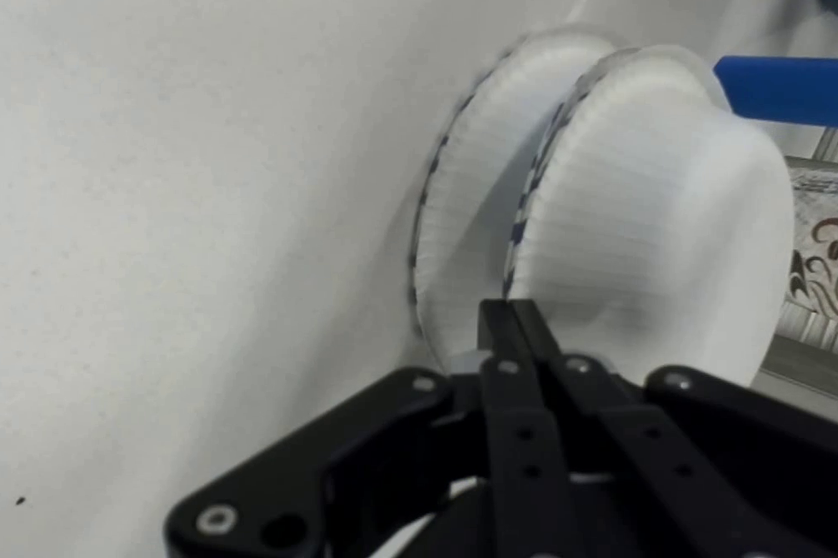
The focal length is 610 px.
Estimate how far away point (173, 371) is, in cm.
16.3
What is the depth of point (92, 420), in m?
0.152
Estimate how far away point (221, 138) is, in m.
0.153
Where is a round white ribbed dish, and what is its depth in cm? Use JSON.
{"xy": [491, 138], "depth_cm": 19.4}
